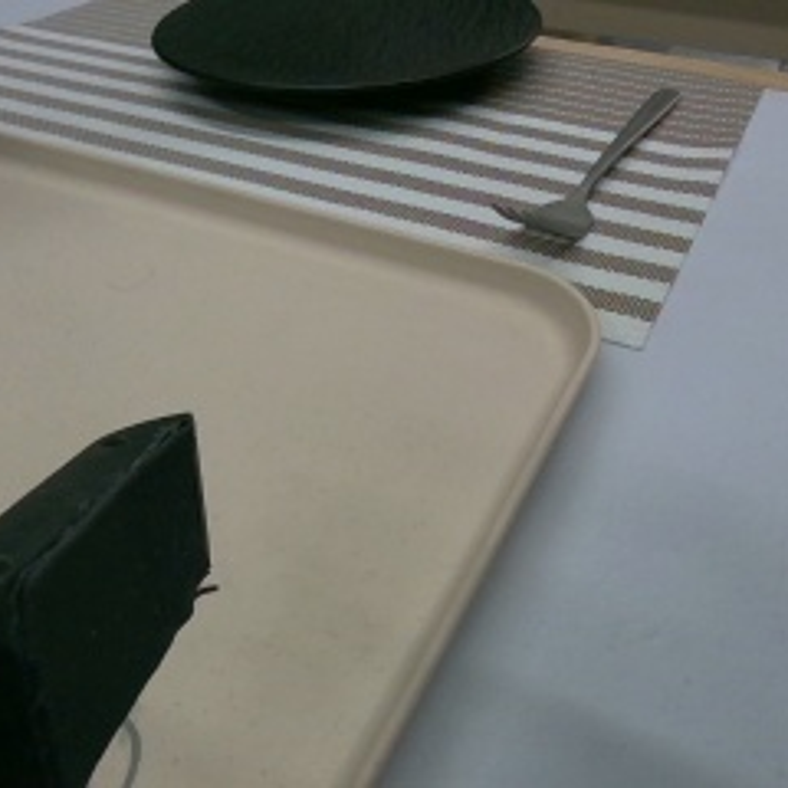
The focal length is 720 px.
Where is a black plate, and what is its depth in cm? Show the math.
Location: (300, 47)
Endpoints: (155, 49), (523, 49)
Size in the image = 523 - 155 = 368 px
Physical size ≈ 18.5 cm
Distance from the camera = focal length * physical size / size in the image = 720 * 18.5 / 368 = 36.2 cm
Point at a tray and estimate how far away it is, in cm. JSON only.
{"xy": [27, 293], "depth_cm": 23.4}
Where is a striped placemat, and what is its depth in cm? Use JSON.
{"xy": [64, 77], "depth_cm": 38.8}
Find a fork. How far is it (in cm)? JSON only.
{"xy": [559, 221], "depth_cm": 26.5}
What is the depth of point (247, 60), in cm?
37.4
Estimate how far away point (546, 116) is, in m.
0.344
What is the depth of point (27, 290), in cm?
23.6
